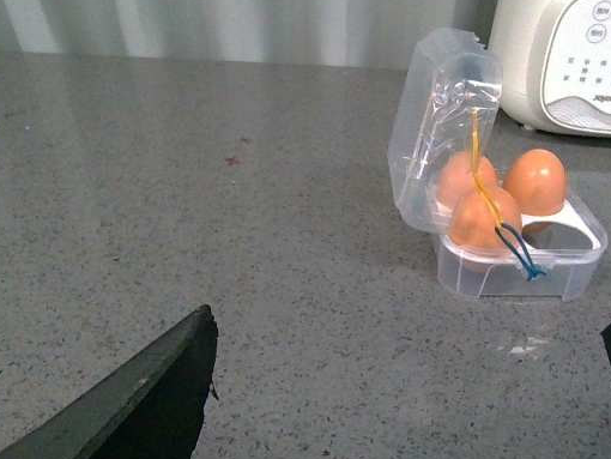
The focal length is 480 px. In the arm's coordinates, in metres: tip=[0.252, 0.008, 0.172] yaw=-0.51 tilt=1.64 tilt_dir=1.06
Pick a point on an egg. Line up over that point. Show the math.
Egg: at (460, 174)
Going straight down, the gripper lands: below the image
Offset right in the image ~ 0.041 m
Offset up in the image ~ 0.160 m
Image right, in the arm's axes = (cos(yaw), sin(yaw)) = (cos(-0.51), sin(-0.51)) = (0.873, -0.488)
Image up, in the arm's axes = (-sin(yaw), cos(yaw)) = (0.488, 0.873)
Move = offset right * image right + offset up * image up = 0.041 * (0.873, -0.488) + 0.160 * (0.488, 0.873) = (0.114, 0.120) m
New position = tip + move = (0.252, 0.008) + (0.114, 0.120) = (0.366, 0.128) m
Distance to move = sqrt(0.114**2 + 0.120**2) = 0.166 m
Lined up before moving (within 0.02 m)? 0.166 >= 0.02, so no
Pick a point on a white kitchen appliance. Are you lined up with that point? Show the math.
White kitchen appliance: at (610, 18)
Going straight down, the gripper lands: below the image
Offset right in the image ~ 0.205 m
Offset up in the image ~ 0.373 m
Image right, in the arm's axes = (cos(yaw), sin(yaw)) = (cos(-0.51), sin(-0.51)) = (0.873, -0.488)
Image up, in the arm's axes = (-sin(yaw), cos(yaw)) = (0.488, 0.873)
Move = offset right * image right + offset up * image up = 0.205 * (0.873, -0.488) + 0.373 * (0.488, 0.873) = (0.361, 0.226) m
New position = tip + move = (0.252, 0.008) + (0.361, 0.226) = (0.613, 0.234) m
Distance to move = sqrt(0.361**2 + 0.226**2) = 0.426 m
Lined up (within 0.02 m)? 0.426 >= 0.02, so no
